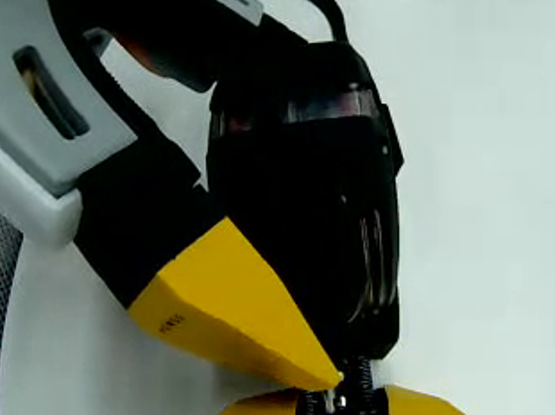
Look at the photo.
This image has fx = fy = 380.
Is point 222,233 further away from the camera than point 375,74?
No
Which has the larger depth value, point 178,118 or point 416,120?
Point 178,118, by depth.
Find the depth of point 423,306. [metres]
Its depth is about 0.14 m.
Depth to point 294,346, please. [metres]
About 0.08 m from the camera.
